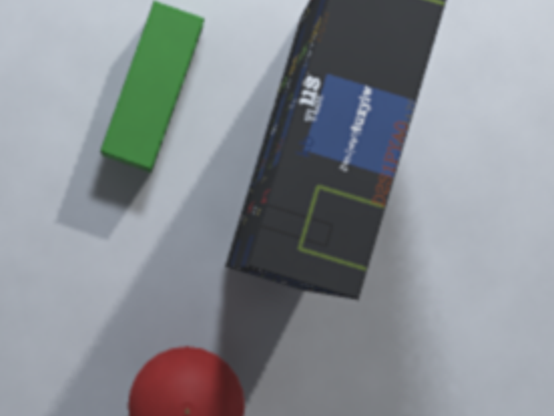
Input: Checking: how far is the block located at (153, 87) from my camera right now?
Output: 102.0 cm.
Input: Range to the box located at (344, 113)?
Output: 76.8 cm.
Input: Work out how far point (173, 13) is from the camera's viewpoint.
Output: 102.3 cm.
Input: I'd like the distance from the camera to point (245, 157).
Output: 106.5 cm.
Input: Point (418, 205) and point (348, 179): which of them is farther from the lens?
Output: Point (418, 205).
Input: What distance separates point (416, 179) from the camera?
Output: 107.3 cm.
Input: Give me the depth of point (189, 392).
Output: 98.5 cm.
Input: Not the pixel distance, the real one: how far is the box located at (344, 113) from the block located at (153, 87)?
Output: 27.9 cm.
